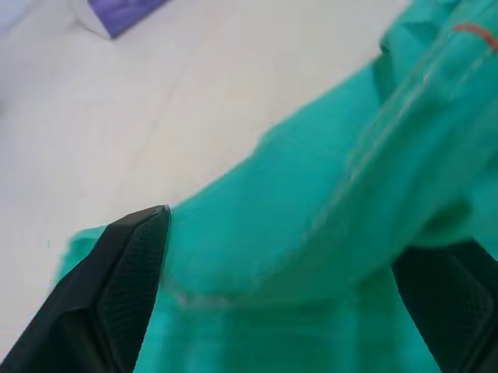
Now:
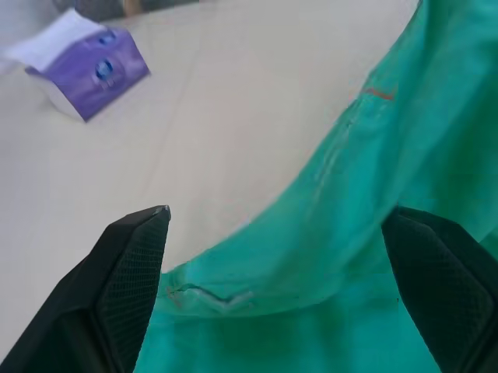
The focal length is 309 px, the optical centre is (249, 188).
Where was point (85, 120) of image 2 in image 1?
[112, 38]
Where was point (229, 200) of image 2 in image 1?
[253, 108]
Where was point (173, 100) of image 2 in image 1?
[204, 17]
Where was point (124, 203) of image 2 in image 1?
[140, 113]
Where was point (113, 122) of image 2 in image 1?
[139, 39]
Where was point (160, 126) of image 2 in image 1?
[187, 41]
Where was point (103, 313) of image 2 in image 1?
on the gripper
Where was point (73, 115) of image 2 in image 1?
[100, 33]
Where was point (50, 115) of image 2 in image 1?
[78, 34]
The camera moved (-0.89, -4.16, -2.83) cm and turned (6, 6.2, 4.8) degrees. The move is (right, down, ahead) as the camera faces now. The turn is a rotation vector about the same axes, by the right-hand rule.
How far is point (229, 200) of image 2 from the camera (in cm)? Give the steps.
Match in image 1: (253, 108)
Lens distortion: small
Without the rotation = (253, 108) rotated by (-6, -6.2, -4.8) degrees = (214, 143)
Disparity in y = 143 - 200 = -57 px
Pixels from centre = 143 - 188 = -45 px
Depth = (focal length * move down - pixels from centre * move ahead) / disparity = (309 * (-4.16) - (-45) * (-2.83)) / (-57) = (-1285.44 - 127.35) / (-57) = -1412.79 / (-57) = 24.8 cm
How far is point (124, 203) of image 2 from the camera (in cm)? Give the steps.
Match in image 1: (140, 113)
Lens distortion: small
Without the rotation = (140, 113) rotated by (-6, -6.2, -4.8) degrees = (98, 155)
Disparity in y = 155 - 203 = -48 px
Pixels from centre = 155 - 188 = -33 px
Depth = (focal length * move down - pixels from centre * move ahead) / disparity = (309 * (-4.16) - (-33) * (-2.83)) / (-48) = (-1285.44 - 93.39) / (-48) = -1378.83 / (-48) = 28.7 cm
